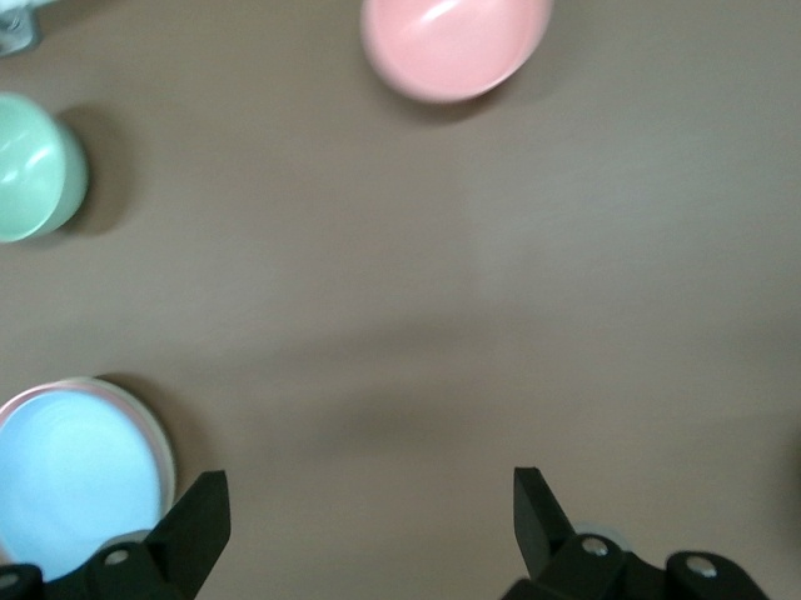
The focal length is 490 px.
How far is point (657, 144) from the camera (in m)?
0.396
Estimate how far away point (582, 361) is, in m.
0.420
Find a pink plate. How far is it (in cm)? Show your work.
Location: (441, 50)
Opposite edges: (366, 51), (532, 51)
Span in pixels = 532 - 366 = 166 px
Actual span ~ 13.3 cm
Distance from the camera = focal length * actual span / span in pixels = 490 * 13.3 / 166 = 39.3 cm
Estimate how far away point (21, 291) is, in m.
0.526
